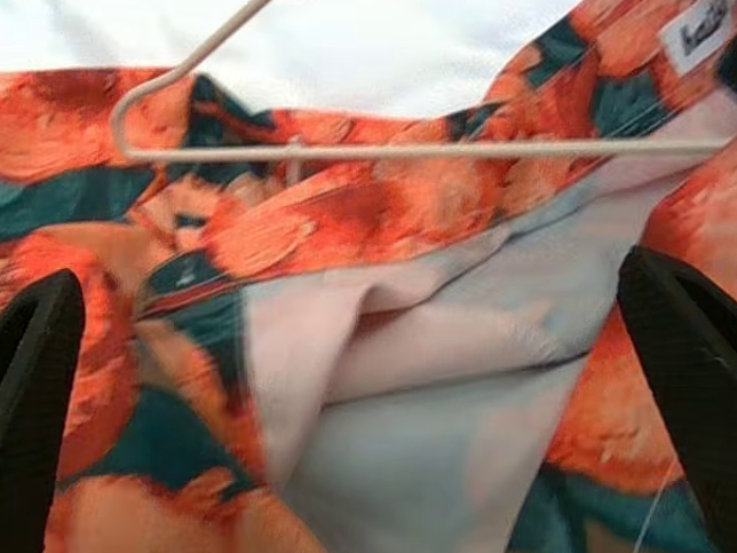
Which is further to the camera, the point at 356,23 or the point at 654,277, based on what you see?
the point at 356,23

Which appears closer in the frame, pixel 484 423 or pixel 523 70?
pixel 484 423

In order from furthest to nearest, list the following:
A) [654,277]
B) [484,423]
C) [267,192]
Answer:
[267,192] → [484,423] → [654,277]

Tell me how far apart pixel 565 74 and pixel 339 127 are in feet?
0.270

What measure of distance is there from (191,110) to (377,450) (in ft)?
0.519

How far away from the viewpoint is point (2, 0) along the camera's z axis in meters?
0.352

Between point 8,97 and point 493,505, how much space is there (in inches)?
8.82

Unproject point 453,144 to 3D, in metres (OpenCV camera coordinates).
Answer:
(0.028, -0.045, 0.261)

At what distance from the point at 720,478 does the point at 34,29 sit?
345 millimetres

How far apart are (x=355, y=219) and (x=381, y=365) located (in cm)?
5.6

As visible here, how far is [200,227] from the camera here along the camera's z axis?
0.257 m

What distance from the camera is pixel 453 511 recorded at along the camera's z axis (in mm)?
194

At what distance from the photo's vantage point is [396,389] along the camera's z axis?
21.3 cm

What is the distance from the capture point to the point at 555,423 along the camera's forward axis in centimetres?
20.5

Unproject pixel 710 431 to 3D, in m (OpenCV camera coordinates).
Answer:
(0.044, 0.020, 0.100)

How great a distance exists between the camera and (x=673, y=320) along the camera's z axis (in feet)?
0.361

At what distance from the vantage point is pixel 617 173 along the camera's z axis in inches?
9.84

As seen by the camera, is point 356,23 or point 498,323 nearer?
point 498,323

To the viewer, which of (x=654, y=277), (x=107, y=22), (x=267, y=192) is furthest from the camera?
(x=107, y=22)

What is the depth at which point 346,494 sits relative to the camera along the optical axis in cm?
19.7

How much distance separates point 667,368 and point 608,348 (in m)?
0.104

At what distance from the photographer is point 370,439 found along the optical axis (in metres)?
0.204

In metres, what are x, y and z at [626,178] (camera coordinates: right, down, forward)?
(0.082, -0.031, 0.249)
